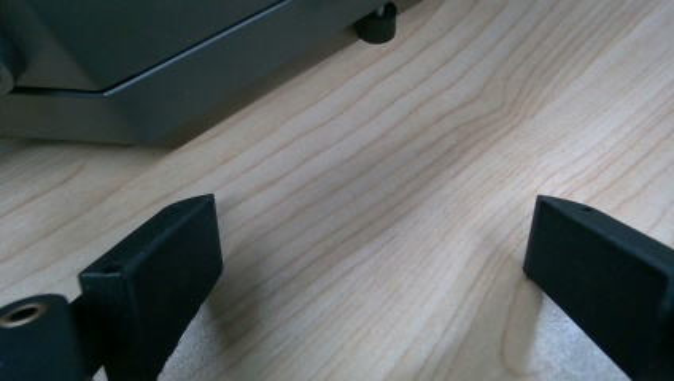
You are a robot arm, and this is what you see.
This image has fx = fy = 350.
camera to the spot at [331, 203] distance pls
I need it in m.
Maybe 0.095 m.
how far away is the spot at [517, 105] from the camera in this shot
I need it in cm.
It's roughly 11.4 cm from the lens.
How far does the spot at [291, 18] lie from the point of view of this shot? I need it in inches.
Approximately 3.7 in.
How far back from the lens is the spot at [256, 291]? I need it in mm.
About 84 mm.
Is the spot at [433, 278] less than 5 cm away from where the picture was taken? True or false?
false
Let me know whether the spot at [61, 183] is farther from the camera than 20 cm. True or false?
false
